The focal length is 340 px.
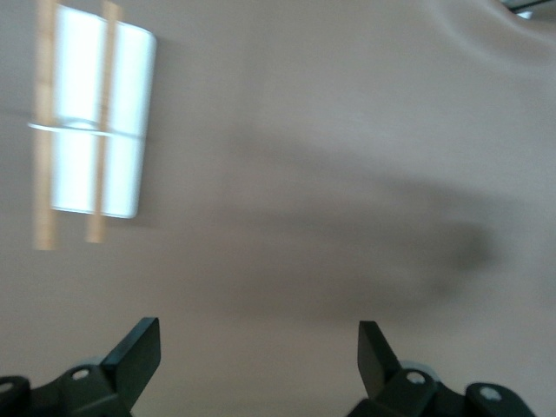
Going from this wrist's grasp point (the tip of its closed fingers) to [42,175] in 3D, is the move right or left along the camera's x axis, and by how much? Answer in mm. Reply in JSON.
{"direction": "left", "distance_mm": 209}

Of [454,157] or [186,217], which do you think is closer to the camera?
[186,217]

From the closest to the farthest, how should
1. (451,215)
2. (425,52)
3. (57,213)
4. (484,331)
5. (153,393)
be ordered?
1. (57,213)
2. (425,52)
3. (153,393)
4. (451,215)
5. (484,331)

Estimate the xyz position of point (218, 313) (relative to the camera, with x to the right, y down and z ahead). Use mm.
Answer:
(-100, 162, 541)

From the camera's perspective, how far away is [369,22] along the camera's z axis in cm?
46.9

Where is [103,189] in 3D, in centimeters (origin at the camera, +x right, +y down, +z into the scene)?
(-18.8, -2.4, 35.7)

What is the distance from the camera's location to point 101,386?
10.1cm

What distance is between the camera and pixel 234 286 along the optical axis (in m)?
0.54

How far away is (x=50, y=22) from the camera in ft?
0.92

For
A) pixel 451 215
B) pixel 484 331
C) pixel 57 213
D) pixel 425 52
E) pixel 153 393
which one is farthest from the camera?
pixel 484 331

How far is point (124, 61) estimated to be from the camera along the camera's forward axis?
0.41 m

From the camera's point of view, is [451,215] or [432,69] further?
[451,215]

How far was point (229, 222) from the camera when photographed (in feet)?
1.65

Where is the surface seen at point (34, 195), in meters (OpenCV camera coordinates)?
(-0.316, -0.021, 0.428)

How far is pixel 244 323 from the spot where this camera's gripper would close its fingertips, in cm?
41.6

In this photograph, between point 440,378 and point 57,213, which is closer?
point 57,213

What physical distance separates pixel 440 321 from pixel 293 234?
375mm

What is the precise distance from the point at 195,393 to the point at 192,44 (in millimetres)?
542

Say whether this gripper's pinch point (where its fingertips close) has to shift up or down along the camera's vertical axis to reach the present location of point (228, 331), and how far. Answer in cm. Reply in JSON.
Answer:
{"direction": "down", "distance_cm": 13.4}

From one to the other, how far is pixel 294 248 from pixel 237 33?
319 mm

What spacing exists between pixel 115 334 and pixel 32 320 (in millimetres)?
110

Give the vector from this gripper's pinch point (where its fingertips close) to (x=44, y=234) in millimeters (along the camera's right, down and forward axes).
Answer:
(-221, -40, 162)

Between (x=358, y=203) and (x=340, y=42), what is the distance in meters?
0.24

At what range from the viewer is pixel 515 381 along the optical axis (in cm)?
79.2

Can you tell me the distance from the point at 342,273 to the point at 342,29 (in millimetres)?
377

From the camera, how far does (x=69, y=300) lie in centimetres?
47.6

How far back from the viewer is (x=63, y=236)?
1.480 feet
